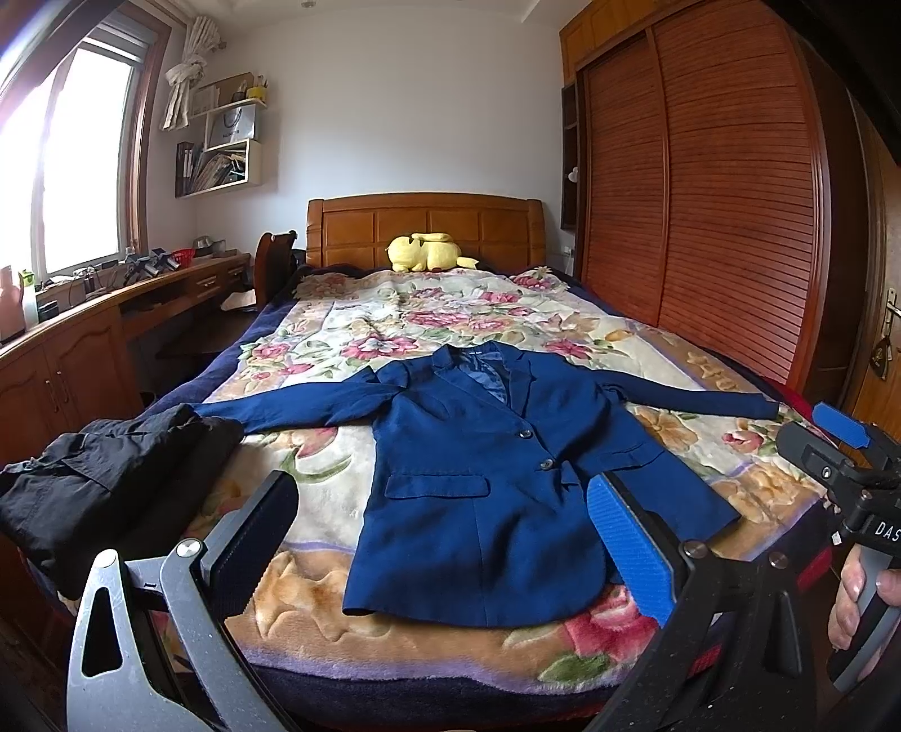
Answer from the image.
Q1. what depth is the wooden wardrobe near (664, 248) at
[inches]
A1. 40.9 in

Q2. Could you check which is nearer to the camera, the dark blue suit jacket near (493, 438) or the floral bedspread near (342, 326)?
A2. the dark blue suit jacket

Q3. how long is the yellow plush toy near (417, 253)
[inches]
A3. 14.4 in

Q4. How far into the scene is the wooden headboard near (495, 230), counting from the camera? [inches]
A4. 75.1 in

